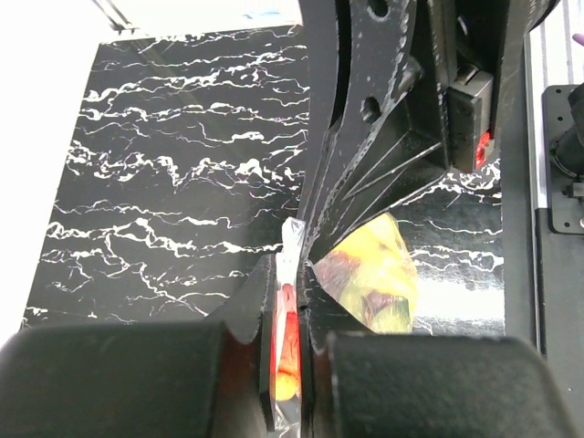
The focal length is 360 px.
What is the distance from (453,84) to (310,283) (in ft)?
0.29

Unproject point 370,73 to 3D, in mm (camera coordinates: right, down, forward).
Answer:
(25, -48, 115)

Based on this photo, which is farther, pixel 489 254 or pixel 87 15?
pixel 87 15

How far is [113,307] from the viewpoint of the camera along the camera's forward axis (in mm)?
536

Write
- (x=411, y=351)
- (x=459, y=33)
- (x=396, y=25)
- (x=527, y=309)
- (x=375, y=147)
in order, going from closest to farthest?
(x=411, y=351) → (x=396, y=25) → (x=459, y=33) → (x=375, y=147) → (x=527, y=309)

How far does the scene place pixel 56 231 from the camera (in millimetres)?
596

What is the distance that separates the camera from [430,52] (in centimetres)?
11.1

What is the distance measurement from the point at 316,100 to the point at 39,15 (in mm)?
673

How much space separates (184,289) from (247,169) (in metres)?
0.20

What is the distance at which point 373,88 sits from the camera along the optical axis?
117 mm

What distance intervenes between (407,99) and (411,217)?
35.3cm

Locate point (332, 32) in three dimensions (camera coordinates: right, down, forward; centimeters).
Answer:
(1.3, -6.4, 11.9)

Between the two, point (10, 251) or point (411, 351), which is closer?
point (411, 351)

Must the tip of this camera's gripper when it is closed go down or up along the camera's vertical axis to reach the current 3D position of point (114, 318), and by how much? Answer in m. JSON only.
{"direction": "down", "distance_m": 0.126}

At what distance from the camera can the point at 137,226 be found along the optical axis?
1.843ft

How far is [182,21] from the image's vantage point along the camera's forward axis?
65.1cm

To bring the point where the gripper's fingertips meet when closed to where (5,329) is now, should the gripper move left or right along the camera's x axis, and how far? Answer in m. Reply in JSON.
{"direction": "left", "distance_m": 0.025}

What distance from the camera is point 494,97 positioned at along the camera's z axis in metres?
0.13

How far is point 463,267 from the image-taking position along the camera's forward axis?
442 millimetres

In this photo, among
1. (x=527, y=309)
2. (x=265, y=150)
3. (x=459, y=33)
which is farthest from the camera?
(x=265, y=150)

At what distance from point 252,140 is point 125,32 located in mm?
378

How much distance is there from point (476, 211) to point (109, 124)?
60.9cm

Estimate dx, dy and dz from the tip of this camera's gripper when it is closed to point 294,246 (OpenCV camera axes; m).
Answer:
(0.002, -0.009, 0.005)

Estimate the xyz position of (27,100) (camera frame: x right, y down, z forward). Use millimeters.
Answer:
(-426, -195, 565)

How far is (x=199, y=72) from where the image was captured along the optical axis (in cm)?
61.2

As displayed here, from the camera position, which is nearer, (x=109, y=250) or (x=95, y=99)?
(x=109, y=250)

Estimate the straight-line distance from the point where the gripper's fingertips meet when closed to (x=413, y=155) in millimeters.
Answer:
72
